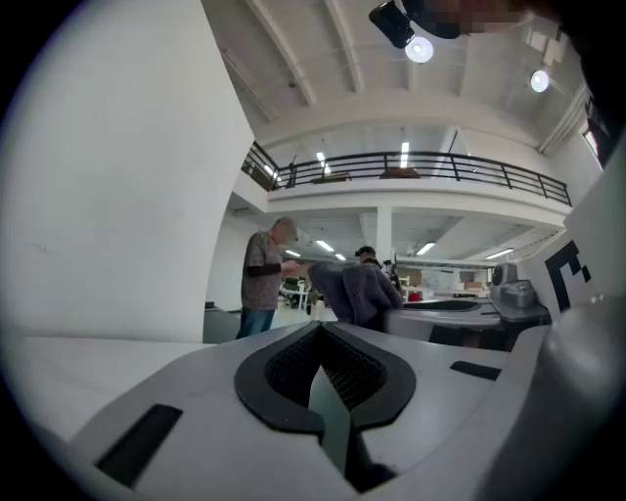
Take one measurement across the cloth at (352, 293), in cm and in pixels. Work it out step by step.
True size ≈ 5.3 cm
Edge pixels: (332, 309), (381, 271)
Size in pixels = √((381 − 332)² + (309 − 271)²) = 62 px
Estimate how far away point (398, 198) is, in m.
2.061
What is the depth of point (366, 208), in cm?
233.0
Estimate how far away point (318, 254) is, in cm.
606.7
